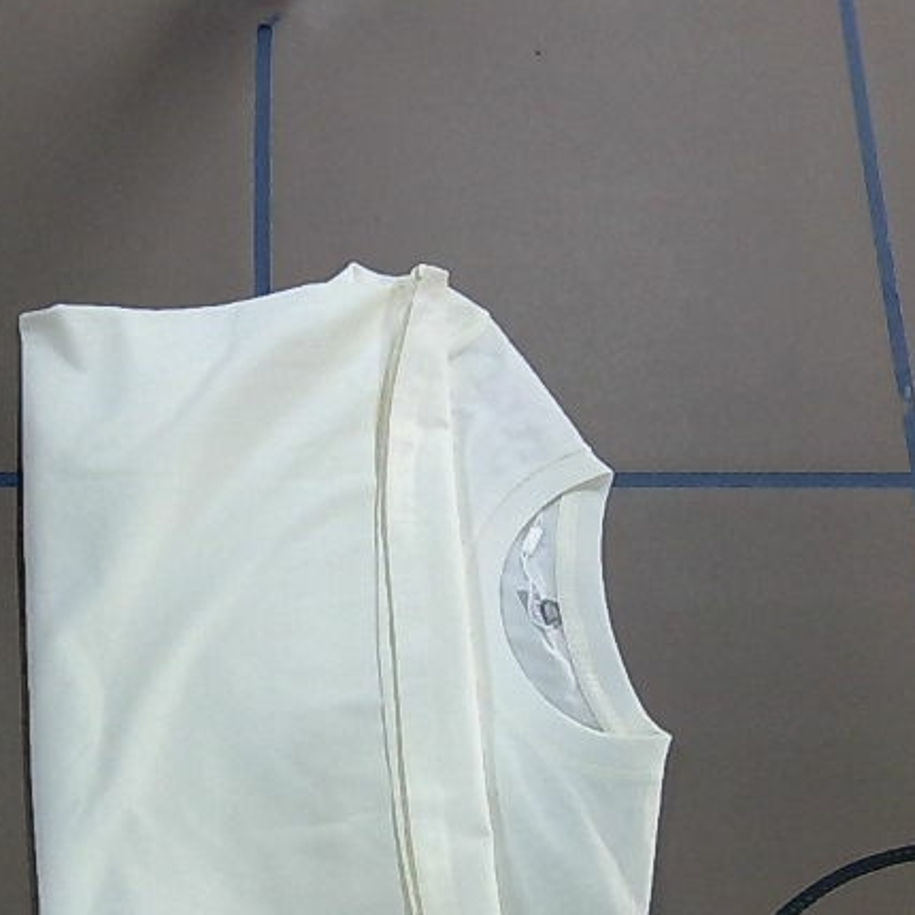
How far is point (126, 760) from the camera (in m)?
0.818
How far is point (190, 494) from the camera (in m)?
0.881
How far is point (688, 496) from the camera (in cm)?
89.7
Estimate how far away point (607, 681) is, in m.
0.853
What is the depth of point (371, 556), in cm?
87.7
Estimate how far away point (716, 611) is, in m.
0.869
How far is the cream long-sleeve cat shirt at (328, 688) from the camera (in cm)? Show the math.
Edges: (31, 724), (624, 653)
Real size ~ 34.0 cm
Apparent size = sqrt((624 - 31)**2 + (724 - 653)**2) = 597 px
Focal length ~ 1490 px
Depth = focal length * real size / apparent size = 1490 * 34.0 / 597 = 84.9 cm
